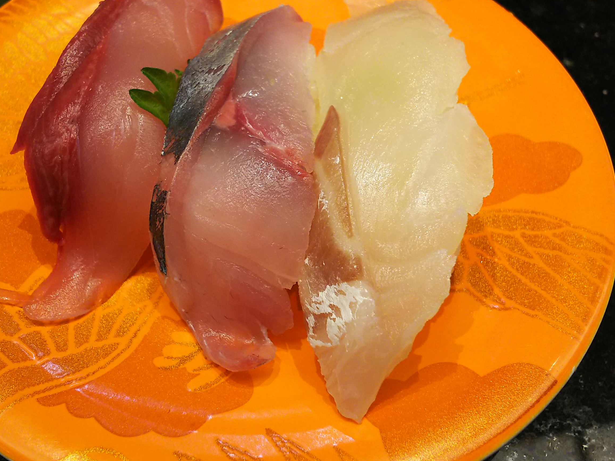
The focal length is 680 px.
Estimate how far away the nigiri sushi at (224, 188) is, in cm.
14.3
